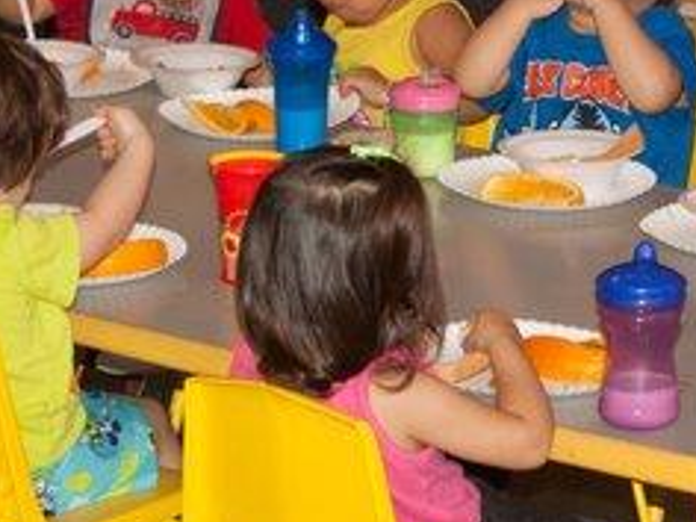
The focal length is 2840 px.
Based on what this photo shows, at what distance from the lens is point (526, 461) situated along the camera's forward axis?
2986 mm

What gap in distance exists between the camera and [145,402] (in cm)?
387

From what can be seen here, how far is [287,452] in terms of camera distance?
9.87ft

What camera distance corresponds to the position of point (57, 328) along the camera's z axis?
3469 millimetres

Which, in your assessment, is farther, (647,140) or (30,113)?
(647,140)

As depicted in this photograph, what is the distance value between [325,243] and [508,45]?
1.19 meters

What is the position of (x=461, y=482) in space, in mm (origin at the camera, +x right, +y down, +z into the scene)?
(129, 252, 3231)

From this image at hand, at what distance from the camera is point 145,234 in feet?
12.1

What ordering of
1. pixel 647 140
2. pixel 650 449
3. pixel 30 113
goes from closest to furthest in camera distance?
pixel 650 449, pixel 30 113, pixel 647 140

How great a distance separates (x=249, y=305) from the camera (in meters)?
3.04

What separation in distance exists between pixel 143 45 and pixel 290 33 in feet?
2.94

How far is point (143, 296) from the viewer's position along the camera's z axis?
349cm

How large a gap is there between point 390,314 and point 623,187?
85 cm

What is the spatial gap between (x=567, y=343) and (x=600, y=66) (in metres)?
1.07

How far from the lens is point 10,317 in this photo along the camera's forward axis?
11.2 ft

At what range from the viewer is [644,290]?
2987 mm

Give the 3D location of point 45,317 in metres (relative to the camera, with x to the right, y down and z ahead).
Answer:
(-0.37, 0.07, 3.46)

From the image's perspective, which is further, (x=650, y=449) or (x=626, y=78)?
(x=626, y=78)

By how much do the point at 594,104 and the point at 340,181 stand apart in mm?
1248

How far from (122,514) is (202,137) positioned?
34.6 inches

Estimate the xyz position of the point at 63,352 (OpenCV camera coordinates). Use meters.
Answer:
(-0.35, 0.11, 3.49)

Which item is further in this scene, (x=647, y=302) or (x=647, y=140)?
(x=647, y=140)

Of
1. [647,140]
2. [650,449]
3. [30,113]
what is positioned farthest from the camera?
[647,140]
